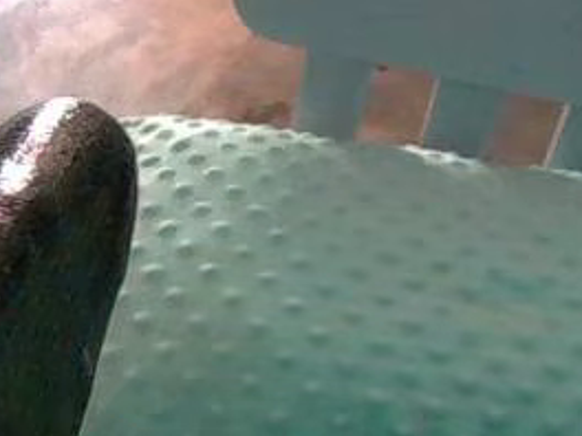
Please report the distance between the lens and the pillow at pixel 417,318. Report lengths in centimetres. Leave out the unit.
45.9

From this vantage point, how far off is the spot at 428,364 in centimetres? Leave out the unit.
44.5

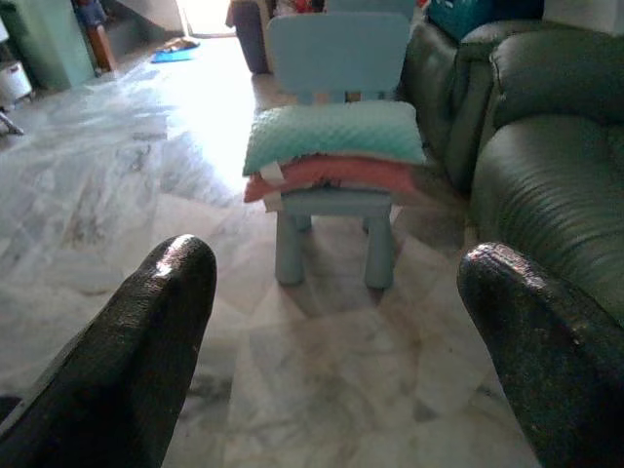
Please report the distance between the lens and the teal pillow at pixel 336,135. Report lengths in centimetres. Leave out the unit.
91.6

From this vantage point, how far off is the spot at 108,313 in centimetres? Leave out the unit.
6.8

